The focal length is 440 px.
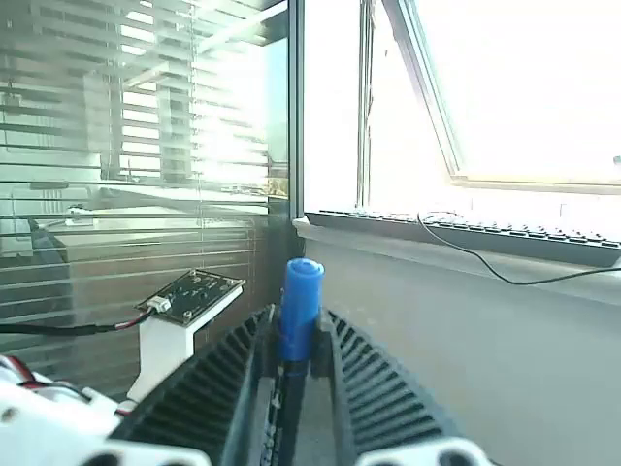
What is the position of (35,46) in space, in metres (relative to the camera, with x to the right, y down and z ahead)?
(-0.371, -0.243, 0.565)

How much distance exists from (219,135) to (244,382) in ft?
2.244

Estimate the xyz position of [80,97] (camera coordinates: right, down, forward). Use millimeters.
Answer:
(-333, -187, 606)

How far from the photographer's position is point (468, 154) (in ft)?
3.185

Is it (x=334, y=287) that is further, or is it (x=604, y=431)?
(x=334, y=287)

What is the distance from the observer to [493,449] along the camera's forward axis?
559mm

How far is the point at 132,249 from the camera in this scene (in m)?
0.669

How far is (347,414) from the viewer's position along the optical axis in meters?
0.086

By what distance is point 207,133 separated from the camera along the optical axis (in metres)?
0.720

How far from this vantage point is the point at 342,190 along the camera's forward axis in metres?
0.880

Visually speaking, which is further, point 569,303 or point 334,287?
point 334,287

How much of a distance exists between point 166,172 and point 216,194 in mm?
89

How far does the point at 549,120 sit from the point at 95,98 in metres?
0.753

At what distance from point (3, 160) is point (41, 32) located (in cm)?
17.4

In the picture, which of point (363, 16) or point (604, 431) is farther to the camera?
point (363, 16)

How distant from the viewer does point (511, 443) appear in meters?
0.538

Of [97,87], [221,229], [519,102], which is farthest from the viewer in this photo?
[519,102]

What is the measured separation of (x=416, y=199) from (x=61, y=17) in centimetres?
74.3

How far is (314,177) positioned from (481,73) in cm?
38.6

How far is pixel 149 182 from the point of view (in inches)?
26.57

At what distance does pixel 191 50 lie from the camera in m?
0.694

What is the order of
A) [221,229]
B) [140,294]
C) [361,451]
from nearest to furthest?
[361,451] → [140,294] → [221,229]

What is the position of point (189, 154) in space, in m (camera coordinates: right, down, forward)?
(-0.213, -0.127, 0.707)
